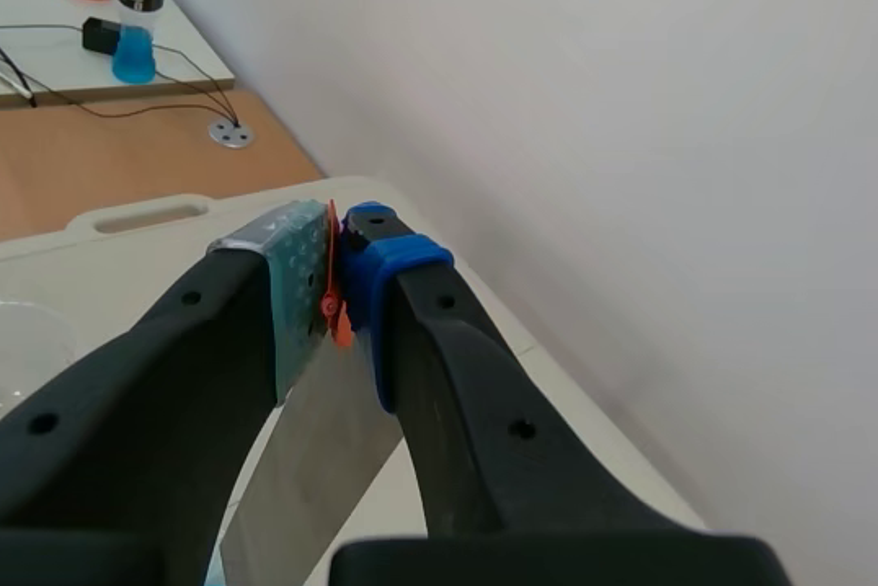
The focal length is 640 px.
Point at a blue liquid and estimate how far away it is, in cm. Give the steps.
Location: (134, 56)
Opposite edges: (134, 26), (134, 82)
Span in the image = 82 - 26 = 56 px
Actual span ≈ 8.9 cm
Depth = focal length · actual span / span in the image = 640 · 8.9 / 56 = 101.7 cm
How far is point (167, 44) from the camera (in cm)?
116.6
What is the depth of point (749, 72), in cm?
54.6
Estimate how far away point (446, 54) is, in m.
0.806
